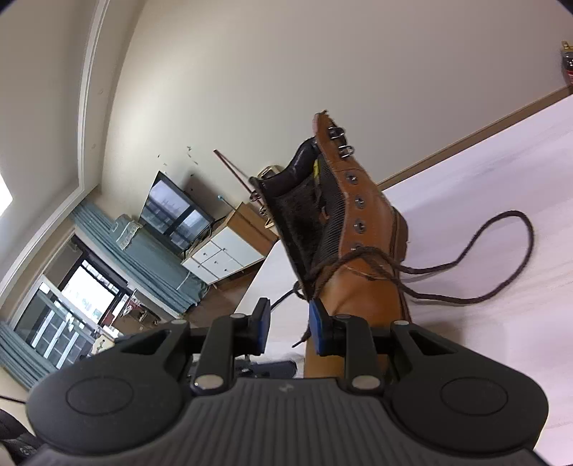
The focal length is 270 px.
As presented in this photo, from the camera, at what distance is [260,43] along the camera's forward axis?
1.302 meters

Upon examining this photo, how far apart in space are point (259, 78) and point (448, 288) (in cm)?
177.4

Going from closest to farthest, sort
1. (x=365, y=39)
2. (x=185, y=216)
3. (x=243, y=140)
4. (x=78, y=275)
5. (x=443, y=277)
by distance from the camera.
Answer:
(x=443, y=277) → (x=365, y=39) → (x=243, y=140) → (x=185, y=216) → (x=78, y=275)

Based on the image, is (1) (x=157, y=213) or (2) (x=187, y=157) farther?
(1) (x=157, y=213)

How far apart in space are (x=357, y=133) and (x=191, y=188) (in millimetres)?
1836

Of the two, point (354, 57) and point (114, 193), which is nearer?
point (354, 57)

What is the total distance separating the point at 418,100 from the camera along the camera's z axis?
48.63 inches

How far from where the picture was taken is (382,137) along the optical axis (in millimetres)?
1523

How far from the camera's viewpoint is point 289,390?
0.048 meters

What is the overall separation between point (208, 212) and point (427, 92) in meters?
2.442

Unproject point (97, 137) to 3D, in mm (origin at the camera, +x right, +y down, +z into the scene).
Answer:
(-2396, -1368, 2475)

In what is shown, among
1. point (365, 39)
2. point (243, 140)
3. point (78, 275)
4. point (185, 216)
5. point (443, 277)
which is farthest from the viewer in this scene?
point (78, 275)

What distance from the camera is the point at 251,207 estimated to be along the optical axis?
101.19 inches

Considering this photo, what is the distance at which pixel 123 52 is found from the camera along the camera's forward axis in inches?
59.95

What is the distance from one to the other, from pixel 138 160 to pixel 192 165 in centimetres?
89.7

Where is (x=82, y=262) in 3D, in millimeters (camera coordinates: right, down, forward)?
(-3824, 283, 3847)

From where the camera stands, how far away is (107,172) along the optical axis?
3.095m

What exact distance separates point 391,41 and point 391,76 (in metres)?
0.216

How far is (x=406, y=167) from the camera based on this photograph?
63.05 inches

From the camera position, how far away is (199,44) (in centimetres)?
139.7

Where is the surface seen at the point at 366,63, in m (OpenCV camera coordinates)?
(0.431, -1.035, 1.198)

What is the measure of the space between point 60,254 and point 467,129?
19.303 ft

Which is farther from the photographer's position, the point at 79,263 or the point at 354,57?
the point at 79,263
